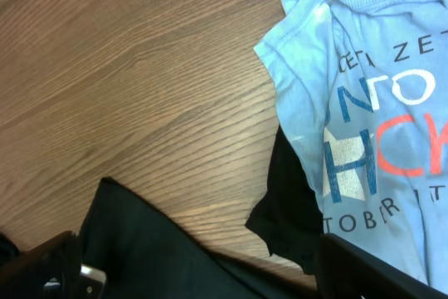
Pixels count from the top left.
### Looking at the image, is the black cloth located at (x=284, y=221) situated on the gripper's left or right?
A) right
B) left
A

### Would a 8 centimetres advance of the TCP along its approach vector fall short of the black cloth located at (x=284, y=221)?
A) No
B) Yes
B

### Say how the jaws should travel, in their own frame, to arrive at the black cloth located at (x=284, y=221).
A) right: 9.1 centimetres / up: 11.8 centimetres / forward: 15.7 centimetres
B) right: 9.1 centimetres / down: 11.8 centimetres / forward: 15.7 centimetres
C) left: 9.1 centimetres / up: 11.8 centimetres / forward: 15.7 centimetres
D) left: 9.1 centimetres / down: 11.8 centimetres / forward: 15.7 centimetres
B

